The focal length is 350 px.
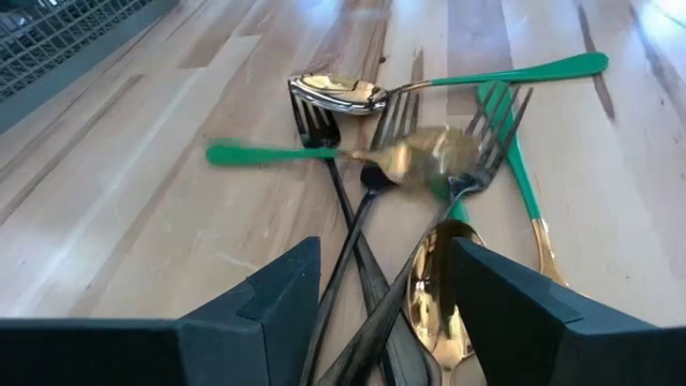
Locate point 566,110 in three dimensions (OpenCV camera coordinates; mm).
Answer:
(132, -51, 206)

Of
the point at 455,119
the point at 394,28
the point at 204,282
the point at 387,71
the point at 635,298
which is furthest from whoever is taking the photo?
the point at 394,28

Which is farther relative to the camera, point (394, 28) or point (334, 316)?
point (394, 28)

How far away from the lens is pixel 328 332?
150 mm

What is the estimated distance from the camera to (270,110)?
262mm

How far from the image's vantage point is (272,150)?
229mm

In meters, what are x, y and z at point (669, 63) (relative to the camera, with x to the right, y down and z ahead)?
(0.203, -0.083, 0.215)

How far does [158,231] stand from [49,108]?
238 millimetres

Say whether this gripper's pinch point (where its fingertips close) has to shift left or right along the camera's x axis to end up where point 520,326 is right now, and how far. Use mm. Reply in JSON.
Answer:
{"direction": "right", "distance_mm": 22}

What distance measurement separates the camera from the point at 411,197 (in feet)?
0.61

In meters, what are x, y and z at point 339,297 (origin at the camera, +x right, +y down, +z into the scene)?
(-0.003, 0.046, 0.159)

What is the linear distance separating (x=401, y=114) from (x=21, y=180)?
292mm

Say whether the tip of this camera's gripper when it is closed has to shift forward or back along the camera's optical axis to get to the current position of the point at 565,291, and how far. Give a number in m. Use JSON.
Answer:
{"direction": "back", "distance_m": 0.037}

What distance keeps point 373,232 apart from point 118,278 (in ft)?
0.47

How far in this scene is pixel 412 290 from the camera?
139 millimetres

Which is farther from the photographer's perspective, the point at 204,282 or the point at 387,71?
the point at 387,71

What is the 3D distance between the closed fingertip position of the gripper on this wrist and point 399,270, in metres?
0.06

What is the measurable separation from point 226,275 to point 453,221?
0.12 metres

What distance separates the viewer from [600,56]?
229mm

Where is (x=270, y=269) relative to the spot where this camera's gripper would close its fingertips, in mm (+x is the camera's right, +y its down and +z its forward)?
(-28, -2, -29)

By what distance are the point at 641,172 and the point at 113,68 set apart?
18.04 inches

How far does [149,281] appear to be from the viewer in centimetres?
18.4

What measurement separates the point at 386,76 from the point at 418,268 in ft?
0.56

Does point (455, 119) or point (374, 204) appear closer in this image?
point (374, 204)

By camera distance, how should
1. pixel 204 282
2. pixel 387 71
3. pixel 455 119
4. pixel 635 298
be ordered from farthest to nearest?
pixel 387 71, pixel 455 119, pixel 204 282, pixel 635 298

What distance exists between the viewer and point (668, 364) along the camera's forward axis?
0.04 meters

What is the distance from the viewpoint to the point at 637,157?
0.18 metres
